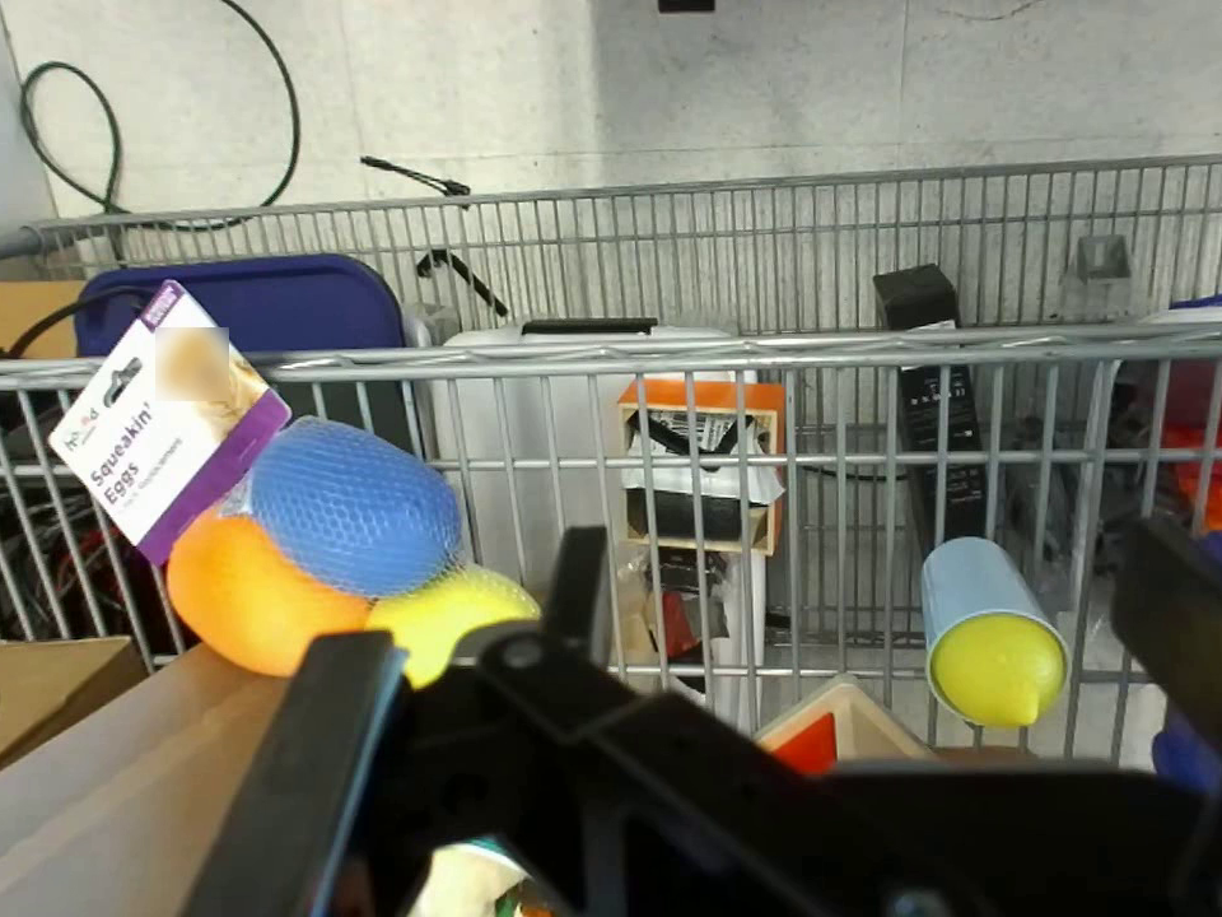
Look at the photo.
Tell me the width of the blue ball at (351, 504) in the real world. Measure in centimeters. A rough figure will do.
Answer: 6
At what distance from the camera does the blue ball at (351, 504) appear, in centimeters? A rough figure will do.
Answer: 35
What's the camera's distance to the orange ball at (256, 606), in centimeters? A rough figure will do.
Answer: 37
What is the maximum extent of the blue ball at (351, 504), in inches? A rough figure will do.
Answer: 3
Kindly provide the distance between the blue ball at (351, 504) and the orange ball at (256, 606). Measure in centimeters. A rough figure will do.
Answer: 6
